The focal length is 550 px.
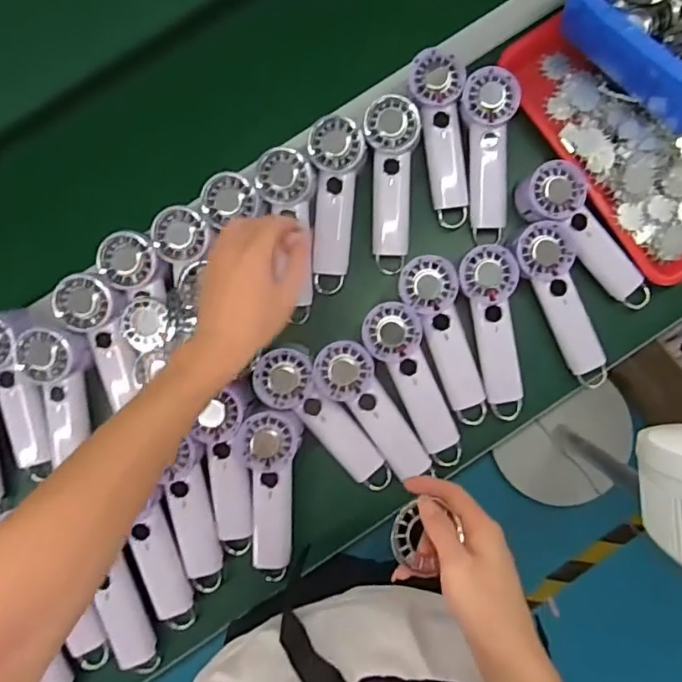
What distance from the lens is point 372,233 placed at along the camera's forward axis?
0.635 m

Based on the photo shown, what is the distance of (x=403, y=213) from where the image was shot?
2.059ft

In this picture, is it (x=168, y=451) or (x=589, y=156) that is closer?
(x=168, y=451)

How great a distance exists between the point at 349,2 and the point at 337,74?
9.8 centimetres

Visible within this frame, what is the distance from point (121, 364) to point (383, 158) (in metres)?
0.378

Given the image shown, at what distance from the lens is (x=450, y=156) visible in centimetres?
61.2

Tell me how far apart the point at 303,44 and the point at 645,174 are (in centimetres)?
51.6

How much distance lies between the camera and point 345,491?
65.9cm

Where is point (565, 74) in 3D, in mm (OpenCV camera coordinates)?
(269, -318, 606)

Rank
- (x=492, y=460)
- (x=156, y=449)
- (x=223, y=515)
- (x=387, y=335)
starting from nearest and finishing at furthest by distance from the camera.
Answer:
(x=156, y=449) → (x=387, y=335) → (x=223, y=515) → (x=492, y=460)

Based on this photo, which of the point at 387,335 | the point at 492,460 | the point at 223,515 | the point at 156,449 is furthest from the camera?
the point at 492,460

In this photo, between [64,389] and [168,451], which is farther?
[64,389]

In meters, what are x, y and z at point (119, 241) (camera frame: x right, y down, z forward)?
(-0.232, -0.110, 0.618)

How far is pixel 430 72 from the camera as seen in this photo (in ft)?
1.914

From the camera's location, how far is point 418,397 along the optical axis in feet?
2.018

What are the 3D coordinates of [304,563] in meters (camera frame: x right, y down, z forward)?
(-0.034, 0.241, 0.645)

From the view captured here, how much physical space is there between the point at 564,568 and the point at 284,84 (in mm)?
1217

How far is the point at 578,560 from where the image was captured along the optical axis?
129.3 cm

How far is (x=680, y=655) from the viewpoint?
1347 mm

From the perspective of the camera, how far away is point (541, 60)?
0.614 meters

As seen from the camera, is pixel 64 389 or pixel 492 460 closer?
pixel 64 389

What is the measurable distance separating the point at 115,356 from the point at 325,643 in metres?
0.381

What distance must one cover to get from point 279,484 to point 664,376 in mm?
793
